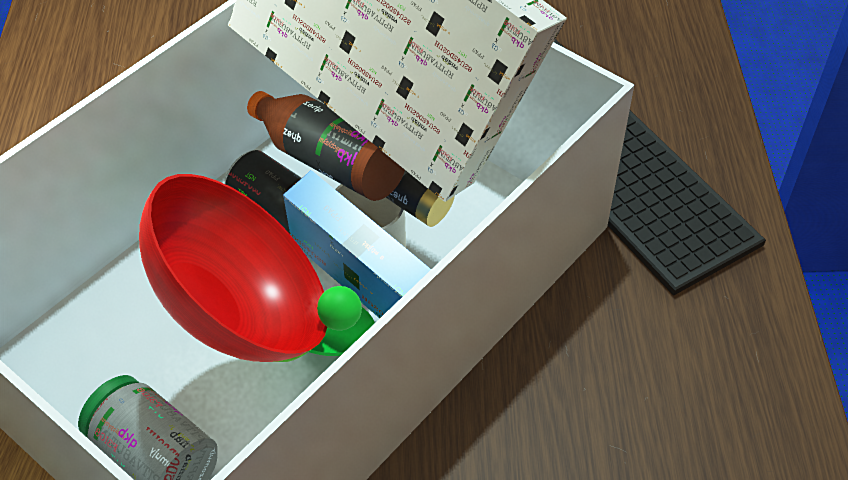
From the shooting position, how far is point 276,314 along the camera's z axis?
3.359ft

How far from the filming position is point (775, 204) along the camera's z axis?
1270mm

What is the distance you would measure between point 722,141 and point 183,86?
0.639 metres

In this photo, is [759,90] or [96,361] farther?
[759,90]

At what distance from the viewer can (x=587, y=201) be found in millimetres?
1150

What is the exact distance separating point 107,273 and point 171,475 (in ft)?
1.017

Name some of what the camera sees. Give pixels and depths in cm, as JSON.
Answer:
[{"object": "ball", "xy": [339, 308], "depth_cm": 96.9}, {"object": "jar", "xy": [146, 433], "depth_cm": 100.2}]

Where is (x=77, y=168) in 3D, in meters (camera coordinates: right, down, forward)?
(-0.347, -0.072, 1.105)

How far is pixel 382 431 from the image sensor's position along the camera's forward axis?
1026mm

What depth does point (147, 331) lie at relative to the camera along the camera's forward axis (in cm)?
116.4

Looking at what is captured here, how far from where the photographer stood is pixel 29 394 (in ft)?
2.843

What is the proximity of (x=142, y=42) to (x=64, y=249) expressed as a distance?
405 mm

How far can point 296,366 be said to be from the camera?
1.135 meters

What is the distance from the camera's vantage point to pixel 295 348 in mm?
976

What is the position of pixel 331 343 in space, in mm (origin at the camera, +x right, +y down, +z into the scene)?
(-93, 105, 1113)

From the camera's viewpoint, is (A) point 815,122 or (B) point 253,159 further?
(A) point 815,122

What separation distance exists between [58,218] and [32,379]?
0.549 ft

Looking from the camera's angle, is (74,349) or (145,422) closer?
(145,422)
